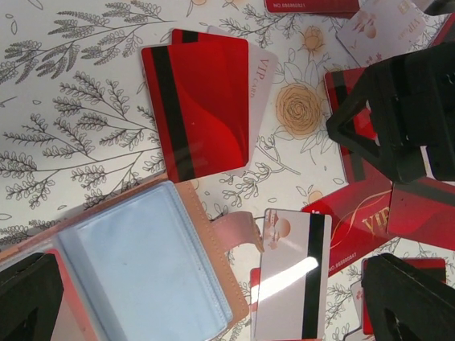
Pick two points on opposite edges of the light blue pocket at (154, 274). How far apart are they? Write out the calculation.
Physical size ≈ 7.0 cm
Opposite edges: (89, 304), (205, 252)
Size in the image = √((205 − 89)² + (304 − 252)²) = 127 px
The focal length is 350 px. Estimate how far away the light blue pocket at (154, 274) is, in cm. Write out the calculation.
Distance = focal length × physical size ÷ size in the image = 350 × 7.0 ÷ 127 = 19.3 cm
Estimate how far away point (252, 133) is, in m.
0.24
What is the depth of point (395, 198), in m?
0.27
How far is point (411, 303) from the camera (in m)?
0.07
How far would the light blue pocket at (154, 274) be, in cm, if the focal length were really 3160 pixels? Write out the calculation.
Distance = focal length × physical size ÷ size in the image = 3160 × 7.0 ÷ 127 = 174.2 cm
